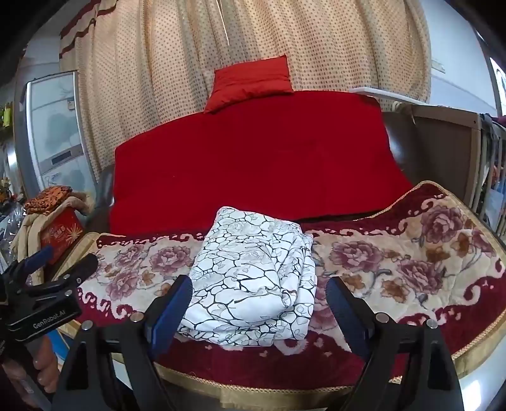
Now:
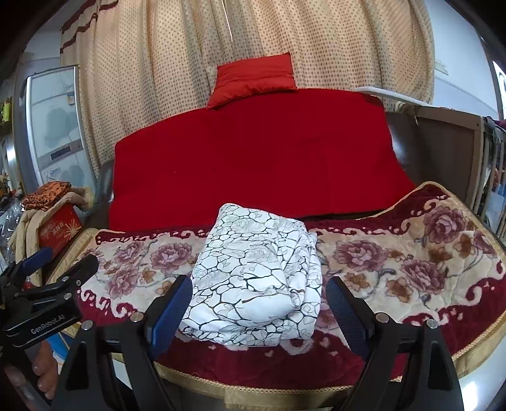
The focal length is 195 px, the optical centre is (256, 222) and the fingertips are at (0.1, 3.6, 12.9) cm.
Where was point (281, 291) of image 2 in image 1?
[273, 291]
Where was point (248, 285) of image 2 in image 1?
[241, 286]
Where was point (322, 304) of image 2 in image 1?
[316, 305]
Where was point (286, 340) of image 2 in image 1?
[280, 340]
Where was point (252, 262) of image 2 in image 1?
[246, 264]
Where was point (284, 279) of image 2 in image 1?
[277, 280]
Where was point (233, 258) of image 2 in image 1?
[228, 260]
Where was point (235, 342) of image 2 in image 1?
[230, 342]
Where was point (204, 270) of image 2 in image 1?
[200, 271]
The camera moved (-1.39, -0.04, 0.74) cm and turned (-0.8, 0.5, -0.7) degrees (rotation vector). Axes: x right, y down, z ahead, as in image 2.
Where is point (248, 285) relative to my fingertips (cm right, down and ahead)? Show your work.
In image 1: (241, 286)
Lens distortion: small
Corrected for the turn = (241, 286) rotated by (0.8, -0.5, 0.7) degrees = (239, 283)
Parallax in x = 239 − 248 = -9 px, too small to triangulate
Depth by eye ≈ 27.0 cm
Right of the camera ≈ -1.1 cm
Down from the camera ≈ 9.0 cm
Offset = (right, down, depth) − fingertips = (-1.1, 9.0, 27.0) − (0.1, 3.6, 12.9) = (-1.2, 5.4, 14.1) cm
If I closed now, would that point be between the fingertips? no
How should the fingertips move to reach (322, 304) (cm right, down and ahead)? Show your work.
In image 1: (316, 305)
Lens distortion: too large to triangulate
Depth by eye ≈ 32.6 cm
Right of the camera ≈ 12.3 cm
Down from the camera ≈ 15.3 cm
Offset = (right, down, depth) − fingertips = (12.3, 15.3, 32.6) − (0.1, 3.6, 12.9) = (12.2, 11.7, 19.7) cm
If I closed now, would that point be between the fingertips? no
